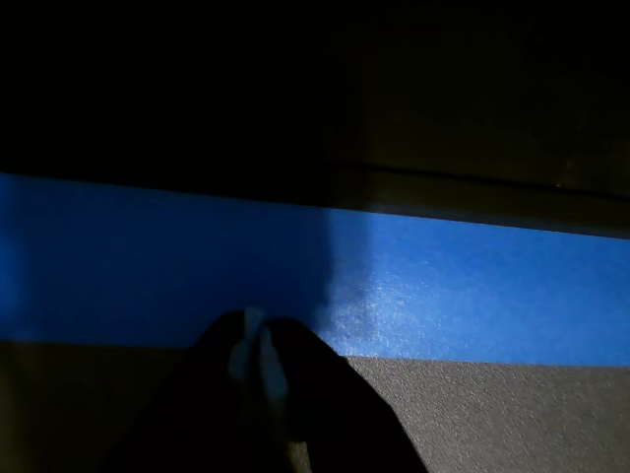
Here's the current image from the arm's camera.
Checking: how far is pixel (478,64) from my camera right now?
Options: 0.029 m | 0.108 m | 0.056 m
0.108 m

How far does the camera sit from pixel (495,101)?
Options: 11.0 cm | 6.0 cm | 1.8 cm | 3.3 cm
11.0 cm

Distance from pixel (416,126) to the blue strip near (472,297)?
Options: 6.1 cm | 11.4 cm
6.1 cm

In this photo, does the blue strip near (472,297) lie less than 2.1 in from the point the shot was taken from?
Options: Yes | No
No

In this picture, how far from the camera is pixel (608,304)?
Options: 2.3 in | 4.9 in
4.9 in

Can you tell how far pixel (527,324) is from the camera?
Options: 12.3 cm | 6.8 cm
12.3 cm

